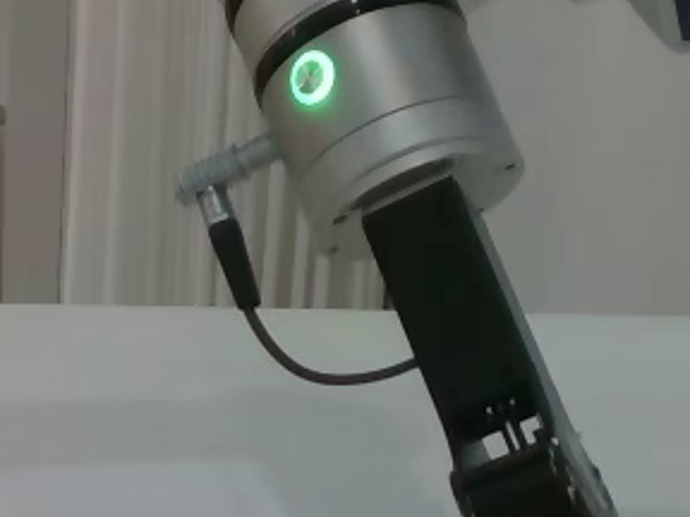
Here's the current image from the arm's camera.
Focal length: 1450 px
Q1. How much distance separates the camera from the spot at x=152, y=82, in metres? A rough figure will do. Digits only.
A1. 2.09

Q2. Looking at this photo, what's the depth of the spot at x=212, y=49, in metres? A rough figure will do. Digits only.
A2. 2.06

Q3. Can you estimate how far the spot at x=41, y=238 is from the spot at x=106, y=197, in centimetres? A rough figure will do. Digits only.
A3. 22

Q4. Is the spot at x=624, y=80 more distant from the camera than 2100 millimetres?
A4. no

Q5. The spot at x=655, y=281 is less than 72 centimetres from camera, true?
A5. no

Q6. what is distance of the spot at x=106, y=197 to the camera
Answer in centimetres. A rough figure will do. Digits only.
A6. 216

